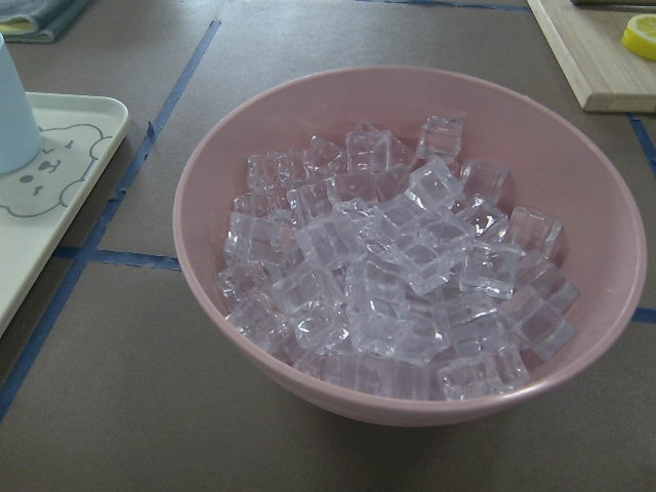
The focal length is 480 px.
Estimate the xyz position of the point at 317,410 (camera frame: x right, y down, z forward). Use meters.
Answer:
(-0.006, 0.083, 0.246)

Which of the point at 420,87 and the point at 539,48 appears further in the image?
the point at 539,48

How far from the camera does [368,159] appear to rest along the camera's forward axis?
0.285 meters

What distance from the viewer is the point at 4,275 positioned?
0.296 meters

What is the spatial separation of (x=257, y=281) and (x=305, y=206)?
5.4cm

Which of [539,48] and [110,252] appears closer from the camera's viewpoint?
[110,252]

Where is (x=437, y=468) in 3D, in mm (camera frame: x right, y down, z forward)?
(52, 105, 228)

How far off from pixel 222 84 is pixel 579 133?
309 millimetres

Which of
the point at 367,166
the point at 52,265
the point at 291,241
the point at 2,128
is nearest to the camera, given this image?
the point at 291,241

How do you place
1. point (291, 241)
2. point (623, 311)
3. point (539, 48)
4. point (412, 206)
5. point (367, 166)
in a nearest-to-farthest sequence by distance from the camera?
point (623, 311) < point (291, 241) < point (412, 206) < point (367, 166) < point (539, 48)

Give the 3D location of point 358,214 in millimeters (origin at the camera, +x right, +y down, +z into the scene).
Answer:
(16, -18, 250)

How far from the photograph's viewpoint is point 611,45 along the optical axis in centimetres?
44.9

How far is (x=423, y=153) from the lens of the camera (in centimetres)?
28.7

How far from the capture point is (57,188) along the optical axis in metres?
0.345

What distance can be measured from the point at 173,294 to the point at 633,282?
9.34 inches

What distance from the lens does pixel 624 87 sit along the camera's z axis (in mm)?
404

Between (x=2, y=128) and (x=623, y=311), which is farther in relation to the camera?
(x=2, y=128)

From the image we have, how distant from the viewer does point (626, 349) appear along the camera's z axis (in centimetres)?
26.9

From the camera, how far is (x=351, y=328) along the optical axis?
209 mm

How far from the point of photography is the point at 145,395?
250 mm

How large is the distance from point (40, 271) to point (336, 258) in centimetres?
19.0

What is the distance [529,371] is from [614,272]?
2.22 inches

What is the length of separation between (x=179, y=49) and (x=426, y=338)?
1.313ft
